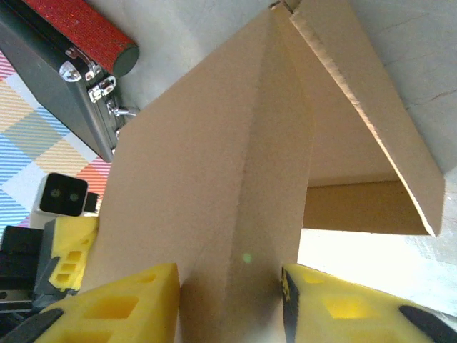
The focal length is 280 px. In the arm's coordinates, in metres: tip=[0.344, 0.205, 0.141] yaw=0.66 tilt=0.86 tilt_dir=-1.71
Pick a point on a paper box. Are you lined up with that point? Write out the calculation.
Paper box: pixel (278, 112)
Where the gripper would land if it went straight down: (270, 226)
Offset right in the image ~ -0.022 m (as if seen from straight overhead; perspective puts the point's pixel right of the landing spot)
Offset up in the image ~ 0.018 m
Image right, in the arm's axes = (cos(yaw), sin(yaw)) = (cos(0.66), sin(0.66)) = (0.790, 0.613)
Image up, in the arm's axes = (-sin(yaw), cos(yaw)) = (-0.613, 0.790)
Move = offset right * image right + offset up * image up = -0.022 * (0.790, 0.613) + 0.018 * (-0.613, 0.790) = (-0.028, 0.001) m
Target = tip + move = (0.344, 0.205) + (-0.028, 0.001) = (0.316, 0.206) m
Length of the move = sqrt((-0.028)**2 + 0.001**2) = 0.028 m
Lined up (within 0.02 m)? 0.028 >= 0.02, so no
